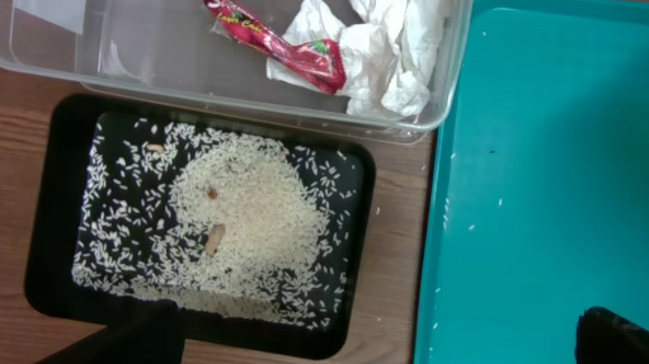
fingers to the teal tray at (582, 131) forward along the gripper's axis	29.4 centimetres
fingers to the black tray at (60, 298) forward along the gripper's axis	21.3 centimetres
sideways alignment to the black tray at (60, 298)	29.2 centimetres to the left
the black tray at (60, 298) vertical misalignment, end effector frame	19.0 centimetres down
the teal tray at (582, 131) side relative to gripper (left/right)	right
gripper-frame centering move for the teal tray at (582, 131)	18.7 centimetres to the right / 5.8 centimetres down
